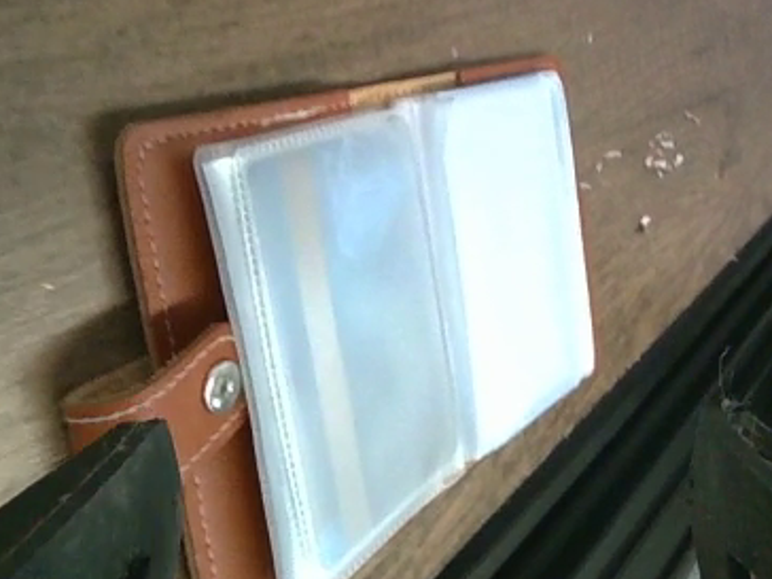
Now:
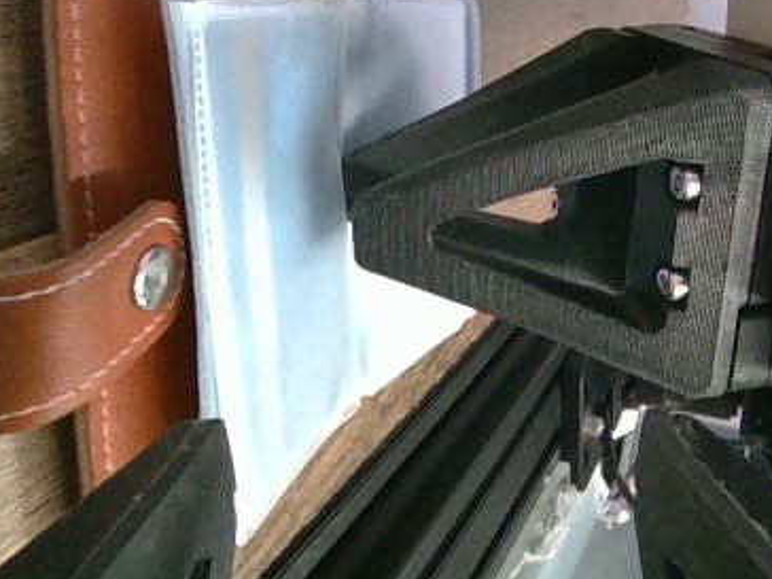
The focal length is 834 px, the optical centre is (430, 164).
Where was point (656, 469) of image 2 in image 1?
on the gripper
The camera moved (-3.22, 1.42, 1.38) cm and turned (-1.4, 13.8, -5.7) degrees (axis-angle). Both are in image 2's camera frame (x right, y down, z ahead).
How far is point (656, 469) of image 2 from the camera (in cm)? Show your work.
Match in image 1: it moves with the camera, so can't triangulate
Depth ≈ 8.7 cm
